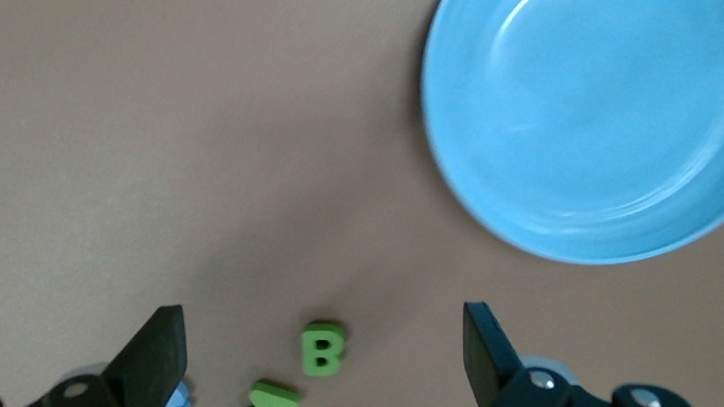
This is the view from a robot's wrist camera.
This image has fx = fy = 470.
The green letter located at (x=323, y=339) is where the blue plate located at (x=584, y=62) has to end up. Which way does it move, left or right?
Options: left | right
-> left
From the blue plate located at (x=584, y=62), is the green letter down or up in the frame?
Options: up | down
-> down
